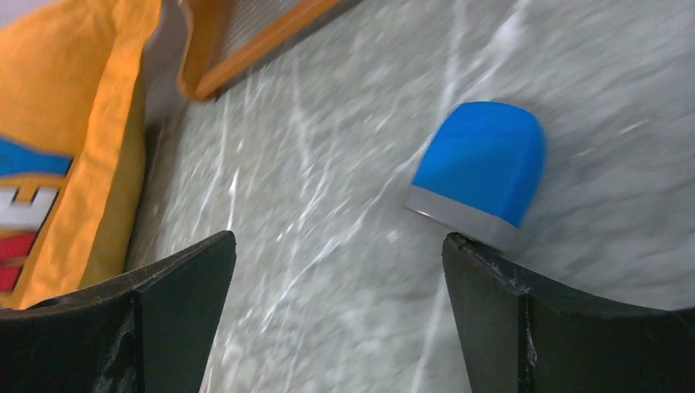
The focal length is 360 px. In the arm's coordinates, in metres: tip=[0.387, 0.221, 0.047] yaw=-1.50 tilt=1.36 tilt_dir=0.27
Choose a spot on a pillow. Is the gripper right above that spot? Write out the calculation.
Pillow: at (70, 47)
Where the gripper would land: (394, 255)
Error right in the image ≈ -0.323 m
Error up in the image ≈ 0.264 m
Image right, in the arm's axes = (cos(yaw), sin(yaw)) = (cos(-1.50), sin(-1.50)) = (0.071, -0.997)
Image up, in the arm's axes = (-sin(yaw), cos(yaw)) = (0.997, 0.071)
Move = error right * image right + error up * image up = -0.323 * (0.071, -0.997) + 0.264 * (0.997, 0.071) = (0.240, 0.341) m
Goal = tip + move = (0.387, 0.221) + (0.240, 0.341) = (0.627, 0.562) m
Length of the move = sqrt(0.240^2 + 0.341^2) = 0.417 m
Lined up (within 0.02 m)? 0.417 >= 0.02, so no
